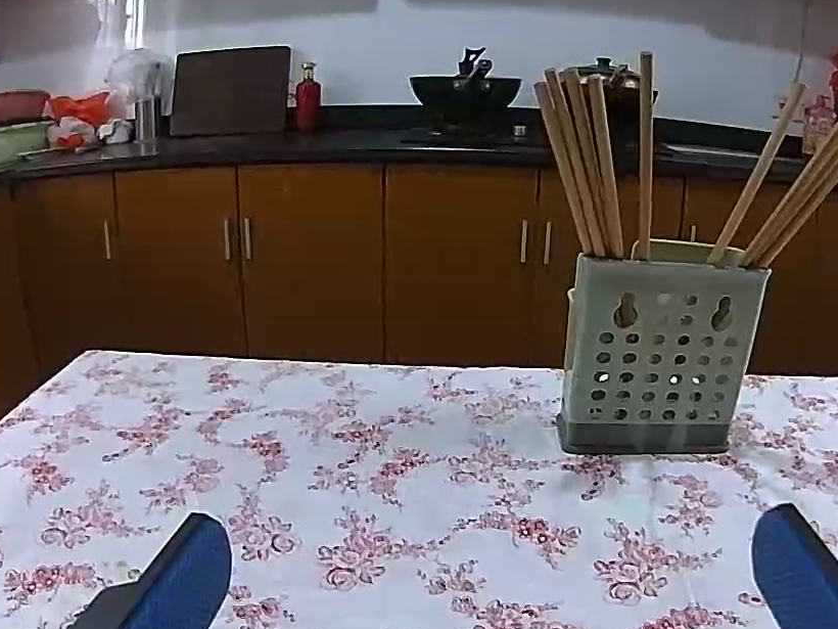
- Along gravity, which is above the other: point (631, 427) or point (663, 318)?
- It's point (663, 318).
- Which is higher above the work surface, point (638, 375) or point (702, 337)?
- It's point (702, 337).
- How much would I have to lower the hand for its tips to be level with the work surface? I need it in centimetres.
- The drop is 15.1 centimeters.
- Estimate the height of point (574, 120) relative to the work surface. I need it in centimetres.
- It's 22.6 centimeters up.
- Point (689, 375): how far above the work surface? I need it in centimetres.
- It's 6.1 centimeters up.
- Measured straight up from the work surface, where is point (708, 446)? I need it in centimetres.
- Its height is 0.0 centimeters.
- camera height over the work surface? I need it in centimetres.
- It's 22.9 centimeters up.
